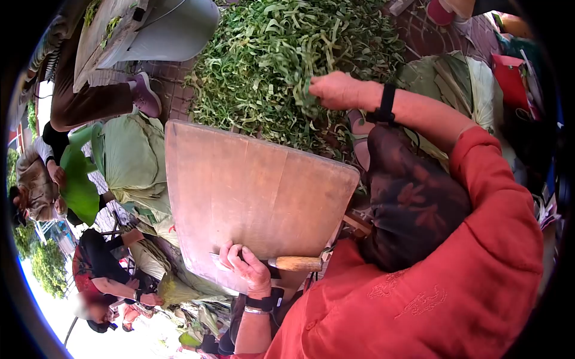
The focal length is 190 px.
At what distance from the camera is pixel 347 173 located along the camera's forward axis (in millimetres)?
252

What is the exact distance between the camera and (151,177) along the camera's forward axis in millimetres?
560

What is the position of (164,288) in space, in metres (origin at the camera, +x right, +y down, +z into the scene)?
(-0.787, 0.732, 0.791)

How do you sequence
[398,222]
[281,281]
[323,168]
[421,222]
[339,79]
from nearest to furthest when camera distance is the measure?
[421,222] < [398,222] < [323,168] < [339,79] < [281,281]

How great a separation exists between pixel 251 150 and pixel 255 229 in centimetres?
15.0

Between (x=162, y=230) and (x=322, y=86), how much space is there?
87.8 cm

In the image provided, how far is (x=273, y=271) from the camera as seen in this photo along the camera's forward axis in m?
0.375

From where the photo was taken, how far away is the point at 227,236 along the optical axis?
34.1cm

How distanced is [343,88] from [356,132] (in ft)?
0.623

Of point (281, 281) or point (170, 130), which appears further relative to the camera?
point (281, 281)

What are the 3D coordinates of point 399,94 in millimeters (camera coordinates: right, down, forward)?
(179, -128, 241)

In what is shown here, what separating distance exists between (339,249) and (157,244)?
3.931ft

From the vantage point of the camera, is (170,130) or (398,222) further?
(170,130)

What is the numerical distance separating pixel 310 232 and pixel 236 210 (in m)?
0.133

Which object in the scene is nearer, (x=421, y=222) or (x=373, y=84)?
(x=421, y=222)

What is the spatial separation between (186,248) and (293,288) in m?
0.296

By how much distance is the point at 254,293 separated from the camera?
32.4cm

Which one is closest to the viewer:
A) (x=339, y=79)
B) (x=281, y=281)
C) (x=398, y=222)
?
(x=398, y=222)

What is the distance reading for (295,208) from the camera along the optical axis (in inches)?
11.41

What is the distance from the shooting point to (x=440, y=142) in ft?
0.719

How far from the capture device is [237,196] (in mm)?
294

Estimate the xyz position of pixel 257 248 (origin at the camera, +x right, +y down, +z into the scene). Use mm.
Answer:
(-62, 153, 345)

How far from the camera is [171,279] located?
3.066ft
